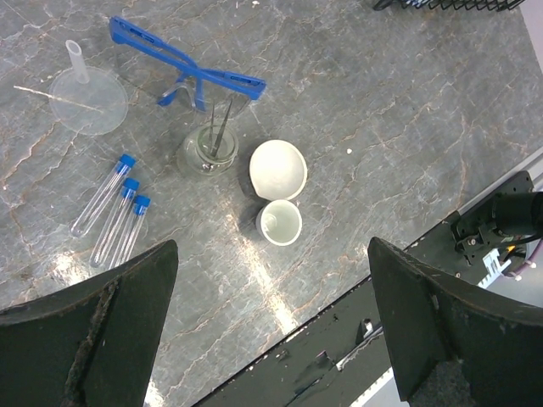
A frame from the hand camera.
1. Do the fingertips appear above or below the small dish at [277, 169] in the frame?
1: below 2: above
1
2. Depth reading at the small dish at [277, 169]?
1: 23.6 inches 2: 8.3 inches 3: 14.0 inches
3
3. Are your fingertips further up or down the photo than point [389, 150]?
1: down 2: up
1
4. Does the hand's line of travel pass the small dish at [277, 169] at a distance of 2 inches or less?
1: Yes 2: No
2
